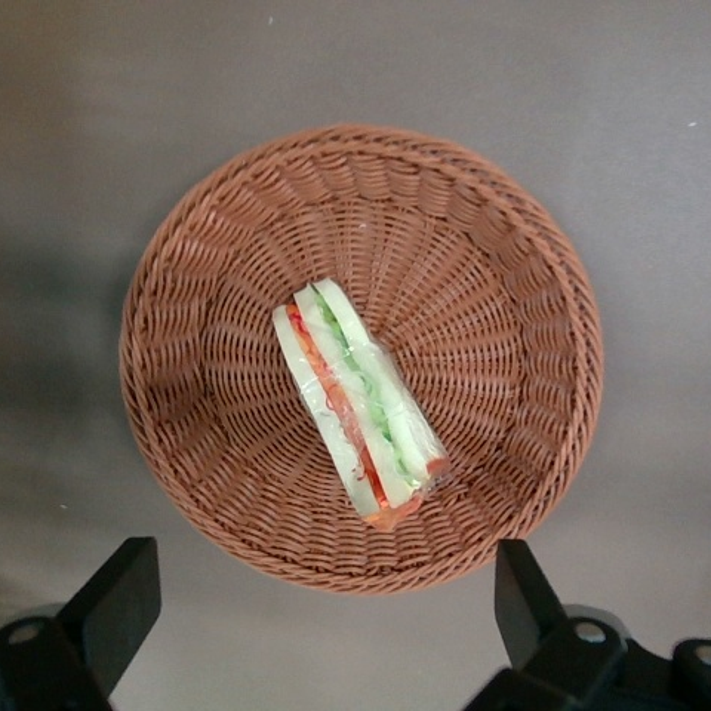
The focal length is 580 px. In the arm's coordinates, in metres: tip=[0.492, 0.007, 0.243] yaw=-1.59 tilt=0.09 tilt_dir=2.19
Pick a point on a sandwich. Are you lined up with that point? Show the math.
Sandwich: pixel (357, 402)
Spot straight below the gripper: (369, 399)
Error right in the picture ≈ -0.007 m
Error up in the picture ≈ -0.001 m
Picture right, in the arm's axes = (cos(yaw), sin(yaw)) = (cos(-1.59), sin(-1.59)) = (-0.019, -1.000)
Picture up, in the arm's axes = (-sin(yaw), cos(yaw)) = (1.000, -0.019)
Move = error right * picture right + error up * picture up = -0.007 * (-0.019, -1.000) + (-0.001) * (1.000, -0.019) = (-0.001, 0.007) m
Goal = tip + move = (0.492, 0.007) + (-0.001, 0.007) = (0.491, 0.014) m
Length of the move = sqrt((-0.001)^2 + 0.007^2) = 0.007 m
Lined up (within 0.02 m)? 0.007 < 0.02, so yes
